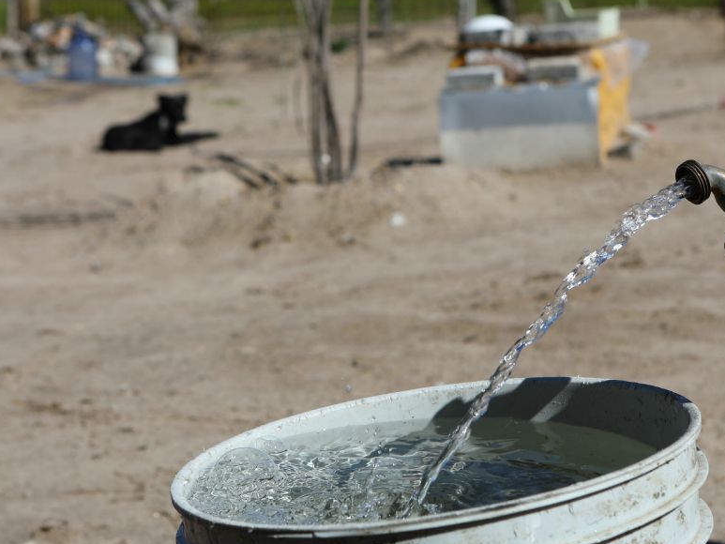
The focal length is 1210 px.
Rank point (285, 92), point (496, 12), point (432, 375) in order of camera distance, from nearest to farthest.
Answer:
point (432, 375), point (285, 92), point (496, 12)

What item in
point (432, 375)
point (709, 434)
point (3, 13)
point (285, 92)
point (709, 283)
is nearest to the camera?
point (709, 434)

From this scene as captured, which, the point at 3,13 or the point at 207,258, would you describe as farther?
the point at 3,13

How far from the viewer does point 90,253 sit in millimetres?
8022

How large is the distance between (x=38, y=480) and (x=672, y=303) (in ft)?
10.2

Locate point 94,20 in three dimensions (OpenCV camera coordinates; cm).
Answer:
(-600, -564, 2736)

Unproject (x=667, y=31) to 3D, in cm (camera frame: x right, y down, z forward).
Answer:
(418, -330, 1645)

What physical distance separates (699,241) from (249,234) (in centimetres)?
285

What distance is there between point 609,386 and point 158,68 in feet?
57.7

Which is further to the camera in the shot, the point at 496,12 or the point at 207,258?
the point at 496,12

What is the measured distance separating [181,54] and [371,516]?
757 inches

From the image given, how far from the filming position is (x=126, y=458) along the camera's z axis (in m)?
4.34

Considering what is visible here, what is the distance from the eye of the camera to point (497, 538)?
62.8 inches

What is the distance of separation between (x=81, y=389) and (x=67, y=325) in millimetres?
1154

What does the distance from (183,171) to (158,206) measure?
3.72ft

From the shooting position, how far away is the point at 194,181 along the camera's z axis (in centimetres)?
855

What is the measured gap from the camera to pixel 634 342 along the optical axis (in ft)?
17.2

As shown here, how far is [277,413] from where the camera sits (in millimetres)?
4690

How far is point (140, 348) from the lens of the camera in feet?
19.0

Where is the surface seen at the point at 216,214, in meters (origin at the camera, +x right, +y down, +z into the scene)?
(-0.98, -0.39, 8.13)

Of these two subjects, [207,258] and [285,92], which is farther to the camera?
[285,92]

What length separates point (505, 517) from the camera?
1582 millimetres

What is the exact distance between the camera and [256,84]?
1620 centimetres
